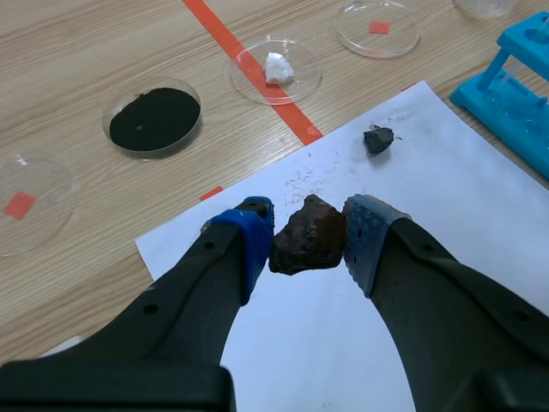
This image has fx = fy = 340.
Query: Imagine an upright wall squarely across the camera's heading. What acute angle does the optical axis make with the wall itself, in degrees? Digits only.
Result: 28
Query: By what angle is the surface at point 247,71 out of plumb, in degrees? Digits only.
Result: 90
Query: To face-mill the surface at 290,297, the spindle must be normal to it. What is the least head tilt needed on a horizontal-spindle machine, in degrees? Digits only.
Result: 90
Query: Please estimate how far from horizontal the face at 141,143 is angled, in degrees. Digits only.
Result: 5
